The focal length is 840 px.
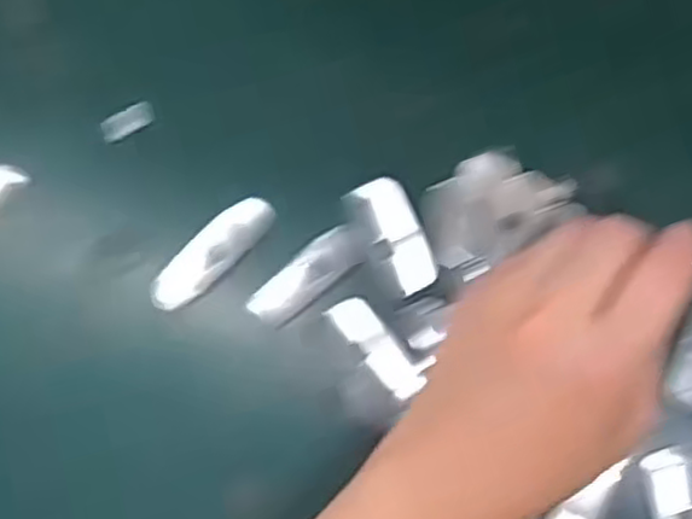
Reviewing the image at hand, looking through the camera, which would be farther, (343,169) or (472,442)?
(343,169)

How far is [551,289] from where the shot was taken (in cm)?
26.3

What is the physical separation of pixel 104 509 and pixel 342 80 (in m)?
0.207

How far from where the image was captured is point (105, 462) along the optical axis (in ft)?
1.113

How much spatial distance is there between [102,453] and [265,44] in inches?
7.42

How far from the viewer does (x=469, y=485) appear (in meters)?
0.268

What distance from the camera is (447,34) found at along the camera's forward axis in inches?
14.86

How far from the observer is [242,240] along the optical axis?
350mm

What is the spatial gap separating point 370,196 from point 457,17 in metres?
0.102

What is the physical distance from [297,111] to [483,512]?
0.646 feet

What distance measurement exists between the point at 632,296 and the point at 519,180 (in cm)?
11.2

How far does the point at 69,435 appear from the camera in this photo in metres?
0.341

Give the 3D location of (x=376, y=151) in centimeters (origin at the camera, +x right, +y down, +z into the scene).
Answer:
(1.4, -4.9, 37.9)

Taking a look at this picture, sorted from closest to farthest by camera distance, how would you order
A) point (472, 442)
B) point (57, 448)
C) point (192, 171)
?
point (472, 442) → point (57, 448) → point (192, 171)

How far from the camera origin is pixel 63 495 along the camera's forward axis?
1.099 ft

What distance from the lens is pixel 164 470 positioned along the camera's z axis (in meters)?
0.337

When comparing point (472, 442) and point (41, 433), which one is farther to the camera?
point (41, 433)

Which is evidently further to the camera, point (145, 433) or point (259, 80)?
point (259, 80)

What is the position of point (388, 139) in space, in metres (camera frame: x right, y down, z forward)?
(0.019, -0.055, 0.380)

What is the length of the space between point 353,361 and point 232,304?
5.9 cm

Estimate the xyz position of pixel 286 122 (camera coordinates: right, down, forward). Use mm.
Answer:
(-27, -62, 381)

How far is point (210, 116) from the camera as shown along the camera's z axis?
1.238 ft

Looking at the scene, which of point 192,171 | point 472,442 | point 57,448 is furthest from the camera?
point 192,171
